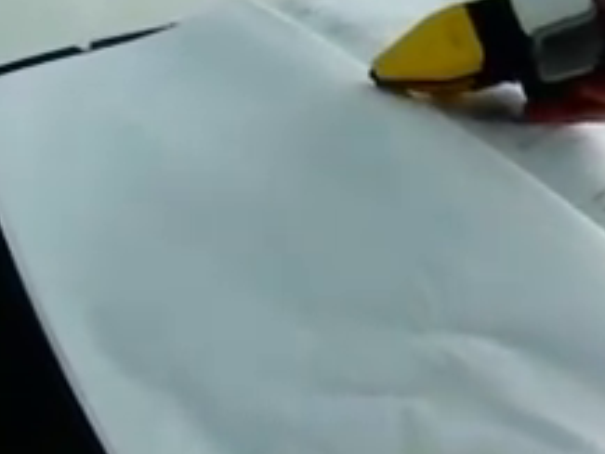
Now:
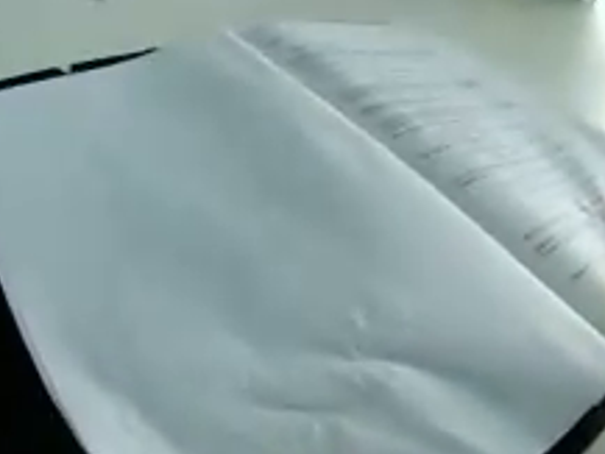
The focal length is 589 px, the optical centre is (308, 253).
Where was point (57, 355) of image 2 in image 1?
[81, 344]
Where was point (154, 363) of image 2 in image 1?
[196, 349]
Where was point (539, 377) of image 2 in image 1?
out of view
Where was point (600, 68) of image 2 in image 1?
out of view
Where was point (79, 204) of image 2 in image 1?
[103, 179]
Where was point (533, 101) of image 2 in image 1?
hidden
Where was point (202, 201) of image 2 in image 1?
[241, 170]
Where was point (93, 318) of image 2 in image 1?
[123, 301]
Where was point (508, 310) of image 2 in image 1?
[586, 276]
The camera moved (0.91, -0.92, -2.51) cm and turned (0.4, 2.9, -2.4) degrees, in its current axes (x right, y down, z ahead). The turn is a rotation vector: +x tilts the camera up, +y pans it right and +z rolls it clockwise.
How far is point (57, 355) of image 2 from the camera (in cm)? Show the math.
Match in image 1: (81, 344)
Lens distortion: too large to triangulate
Depth ≈ 17.4 cm
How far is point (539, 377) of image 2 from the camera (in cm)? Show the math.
Match in image 1: out of view, so can't triangulate
Depth ≈ 19.8 cm
